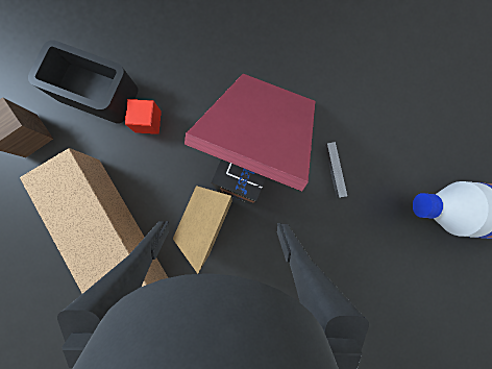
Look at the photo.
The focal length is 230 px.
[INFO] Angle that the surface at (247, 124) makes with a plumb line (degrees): 49
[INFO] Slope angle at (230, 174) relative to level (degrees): 0
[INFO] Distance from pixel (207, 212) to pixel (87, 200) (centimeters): 13.7
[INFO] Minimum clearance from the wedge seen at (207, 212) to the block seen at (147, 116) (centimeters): 9.2
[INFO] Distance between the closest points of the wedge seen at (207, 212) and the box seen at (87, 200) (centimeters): 3.1
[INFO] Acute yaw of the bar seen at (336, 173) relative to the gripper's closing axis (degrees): 79
